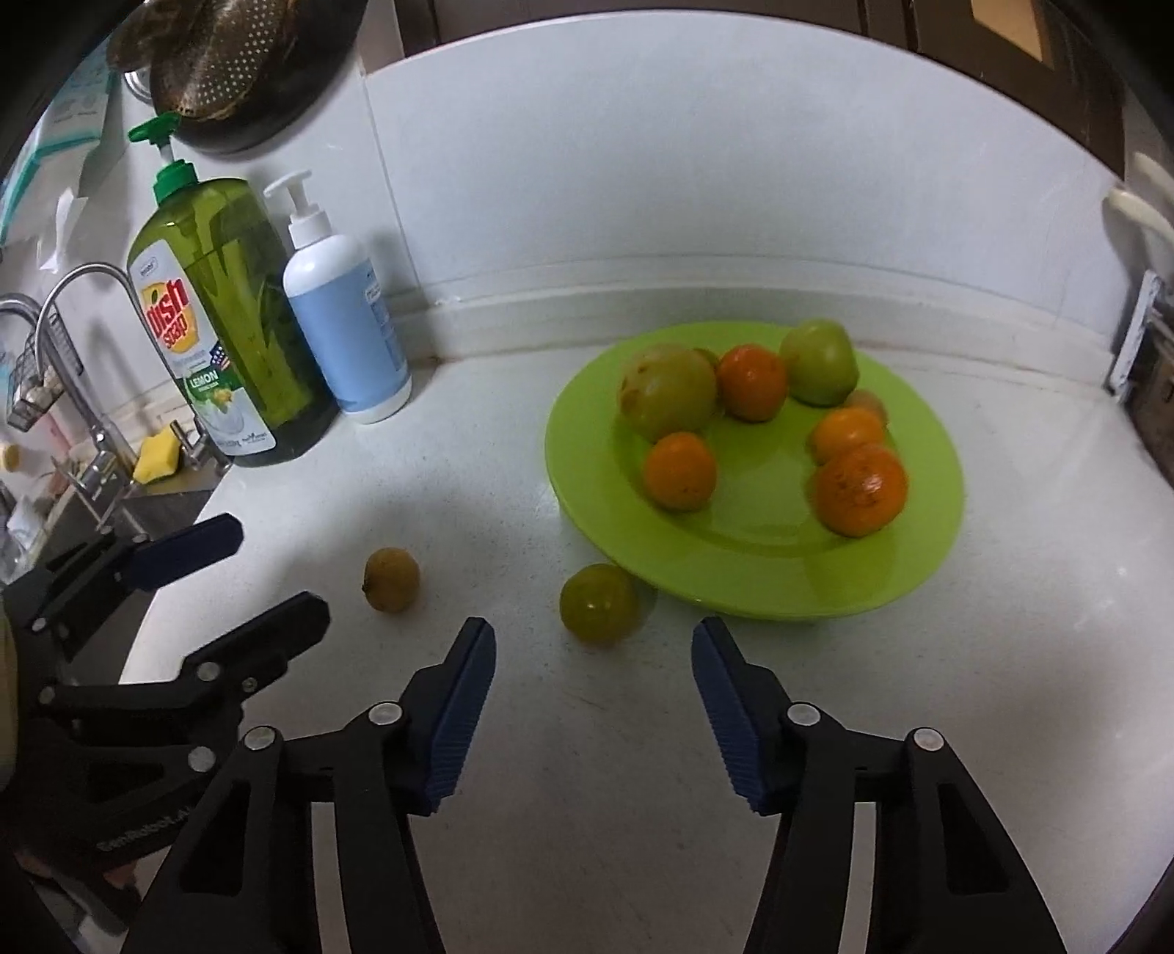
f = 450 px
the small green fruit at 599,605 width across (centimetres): 3.0
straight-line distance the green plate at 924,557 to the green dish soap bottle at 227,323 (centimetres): 39.7
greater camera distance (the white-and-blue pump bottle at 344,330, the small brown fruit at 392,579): white-and-blue pump bottle
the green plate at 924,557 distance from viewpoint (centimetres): 15.0
